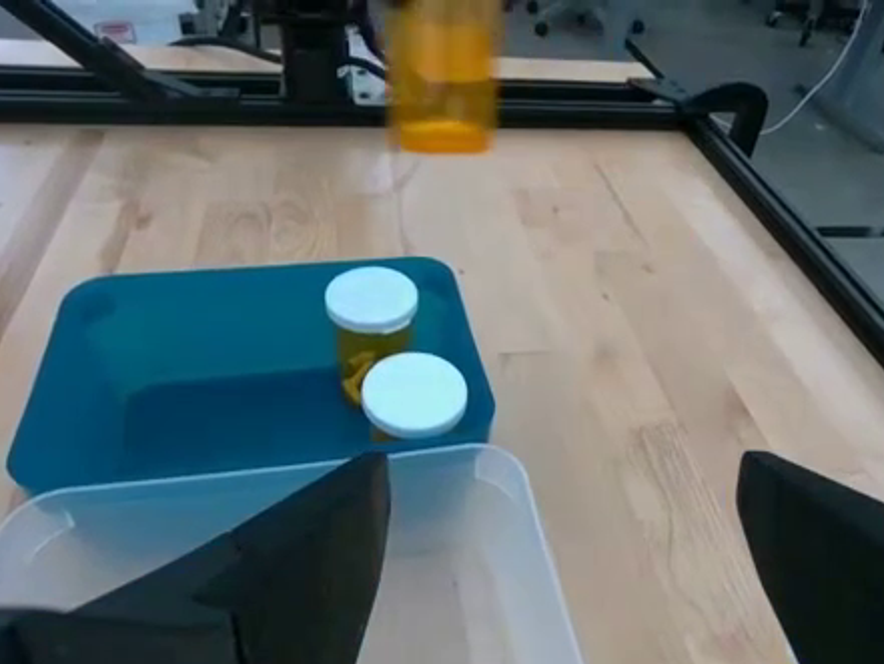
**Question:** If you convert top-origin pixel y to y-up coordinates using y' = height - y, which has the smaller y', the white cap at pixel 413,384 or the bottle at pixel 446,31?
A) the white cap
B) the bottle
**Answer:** A

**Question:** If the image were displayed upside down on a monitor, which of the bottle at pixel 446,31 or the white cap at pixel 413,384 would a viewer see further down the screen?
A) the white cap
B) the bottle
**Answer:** B

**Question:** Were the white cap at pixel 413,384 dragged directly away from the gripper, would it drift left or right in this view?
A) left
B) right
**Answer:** A

